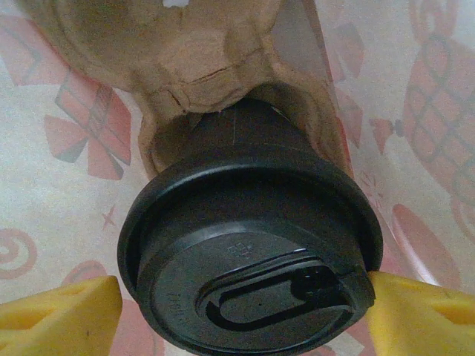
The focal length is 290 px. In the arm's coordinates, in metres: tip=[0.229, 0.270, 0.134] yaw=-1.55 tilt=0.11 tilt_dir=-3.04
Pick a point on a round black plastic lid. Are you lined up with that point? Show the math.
Round black plastic lid: at (245, 245)
Where the gripper would land: (241, 287)
Offset right in the picture ~ 0.001 m
Offset up in the picture ~ 0.028 m
Picture right, in the arm's axes = (cos(yaw), sin(yaw)) = (cos(-1.55), sin(-1.55)) = (0.021, -1.000)
Picture up, in the arm's axes = (-sin(yaw), cos(yaw)) = (1.000, 0.021)
Move = offset right * picture right + offset up * picture up = 0.001 * (0.021, -1.000) + 0.028 * (1.000, 0.021) = (0.028, 0.000) m
Target = tip + move = (0.229, 0.270) + (0.028, 0.000) = (0.257, 0.270) m
Distance to move = sqrt(0.028**2 + 0.000**2) = 0.028 m
Lined up (within 0.02 m)? 0.028 >= 0.02, so no
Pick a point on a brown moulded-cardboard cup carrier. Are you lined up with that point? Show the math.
Brown moulded-cardboard cup carrier: at (193, 44)
Where the gripper would land: (241, 287)
Offset right in the picture ~ -0.019 m
Offset up in the picture ~ 0.063 m
Picture right, in the arm's axes = (cos(yaw), sin(yaw)) = (cos(-1.55), sin(-1.55)) = (0.021, -1.000)
Picture up, in the arm's axes = (-sin(yaw), cos(yaw)) = (1.000, 0.021)
Move = offset right * picture right + offset up * picture up = -0.019 * (0.021, -1.000) + 0.063 * (1.000, 0.021) = (0.063, 0.020) m
Target = tip + move = (0.229, 0.270) + (0.063, 0.020) = (0.292, 0.290) m
Distance to move = sqrt(0.063**2 + 0.020**2) = 0.066 m
Lined up (within 0.02 m)? 0.066 >= 0.02, so no
